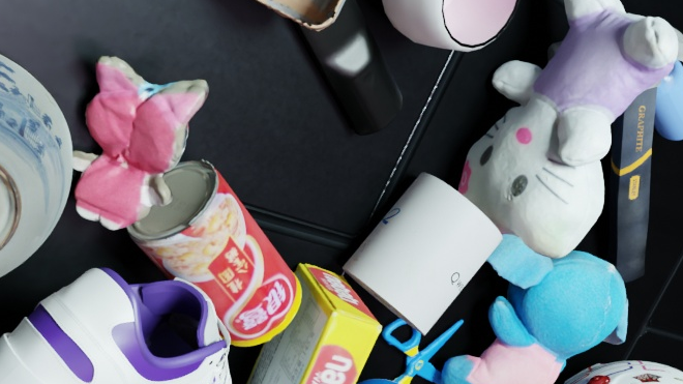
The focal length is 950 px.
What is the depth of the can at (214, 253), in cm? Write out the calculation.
Opposite edges: (164, 176), (295, 313)
True span ~ 12.4 cm
Apparent span = sqrt((295 - 164)**2 + (313 - 176)**2) = 190 px
Distance from the camera = focal length * true span / apparent span = 950 * 12.4 / 190 = 62.0 cm
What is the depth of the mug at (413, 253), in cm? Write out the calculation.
Opposite edges: (465, 198), (381, 303)
True span ~ 10.8 cm
Apparent span = sqrt((465 - 381)**2 + (303 - 198)**2) = 134 px
Distance from the camera = focal length * true span / apparent span = 950 * 10.8 / 134 = 76.6 cm
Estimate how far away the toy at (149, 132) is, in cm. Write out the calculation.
Opposite edges: (150, 83), (111, 230)
True span ~ 9.0 cm
Apparent span = sqrt((150 - 111)**2 + (230 - 83)**2) = 152 px
Distance from the camera = focal length * true span / apparent span = 950 * 9.0 / 152 = 56.2 cm
